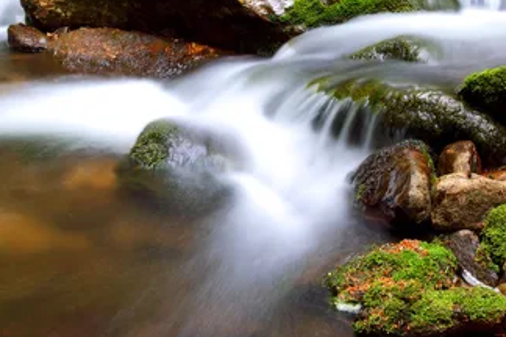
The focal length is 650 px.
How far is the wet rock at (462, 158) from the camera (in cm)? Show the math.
Opposite edges: (438, 158), (480, 158)
Physical span ≈ 26.0 cm
Span in the image = 480 - 438 = 42 px
Depth = focal length × physical span / span in the image = 650 × 26.0 / 42 = 402.4 cm
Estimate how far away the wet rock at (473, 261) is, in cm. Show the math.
Opposite edges: (455, 231), (492, 286)
Physical span ≈ 33.6 cm
Span in the image = √((492 - 455)² + (286 - 231)²) = 66 px
Depth = focal length × physical span / span in the image = 650 × 33.6 / 66 = 330.9 cm
